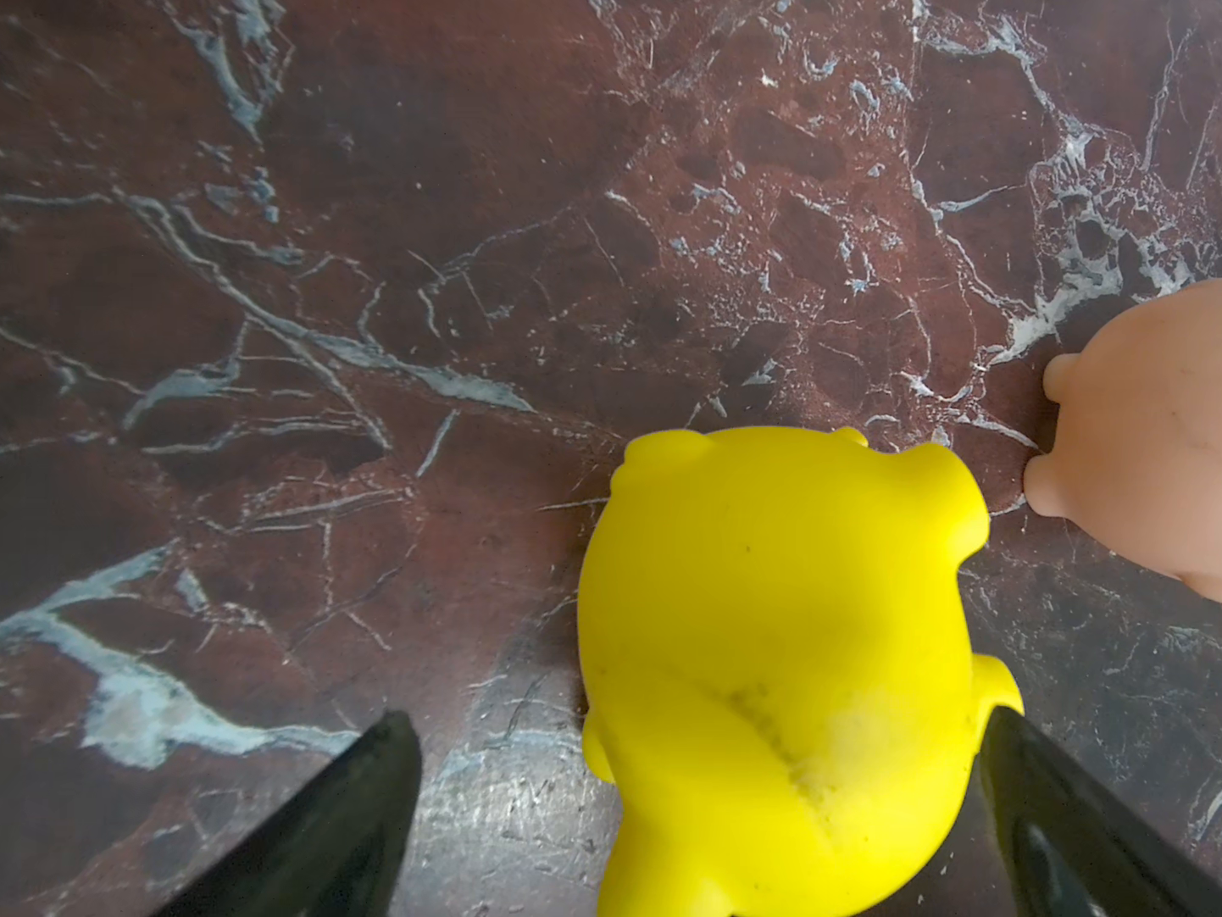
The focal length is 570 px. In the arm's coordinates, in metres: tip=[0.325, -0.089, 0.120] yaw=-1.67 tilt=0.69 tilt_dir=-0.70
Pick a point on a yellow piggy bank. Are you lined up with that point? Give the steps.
Yellow piggy bank: pixel (792, 696)
Where the gripper would land, going straight down: (643, 677)
Error right in the image ≈ 0.024 m
Error up in the image ≈ -0.001 m
Image right, in the arm's axes = (cos(yaw), sin(yaw)) = (cos(-1.67), sin(-1.67)) = (-0.099, -0.995)
Image up, in the arm's axes = (-sin(yaw), cos(yaw)) = (0.995, -0.099)
Move = error right × image right + error up × image up = 0.024 × (-0.099, -0.995) + (-0.001) × (0.995, -0.099) = (-0.003, -0.024) m
New position = tip + move = (0.325, -0.089) + (-0.003, -0.024) = (0.322, -0.113) m
Distance to move = √((-0.003)² + (-0.024)²) = 0.024 m
Lined up (within 0.02 m)? 0.024 ≥ 0.02, so no
